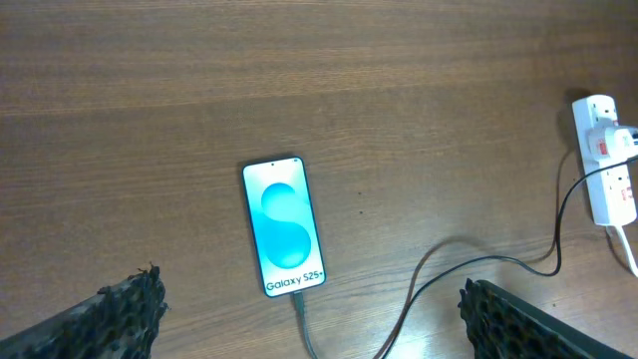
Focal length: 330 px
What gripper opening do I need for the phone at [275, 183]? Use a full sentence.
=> The phone at [275, 183] is roughly 73 mm across.
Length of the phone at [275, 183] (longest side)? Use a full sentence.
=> Taking its longest dimension, the phone at [275, 183] measures about 156 mm.
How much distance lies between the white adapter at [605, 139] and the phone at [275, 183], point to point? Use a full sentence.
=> The actual distance between the white adapter at [605, 139] and the phone at [275, 183] is close to 485 mm.
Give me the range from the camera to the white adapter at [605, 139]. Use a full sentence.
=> The range from the camera to the white adapter at [605, 139] is 471 mm.
